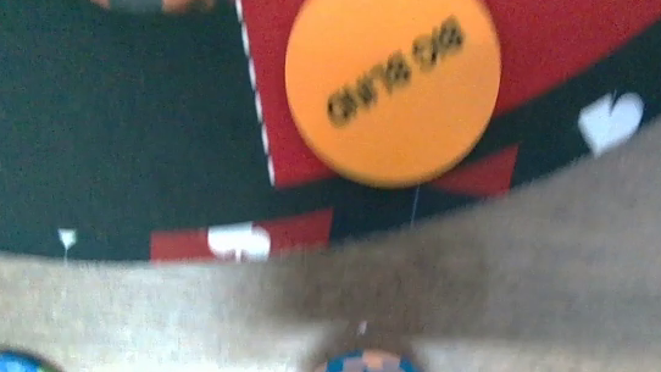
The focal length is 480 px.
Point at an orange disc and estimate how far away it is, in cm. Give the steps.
Pixel: (393, 72)
Opposite edges: (285, 72), (500, 72)
Size in the image = 500 - 285 = 215 px
Real size ≈ 4.9 cm
Distance = focal length · real size / size in the image = 480 · 4.9 / 215 = 10.9 cm
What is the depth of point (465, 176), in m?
0.118
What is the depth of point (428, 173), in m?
0.116
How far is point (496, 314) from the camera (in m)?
0.130
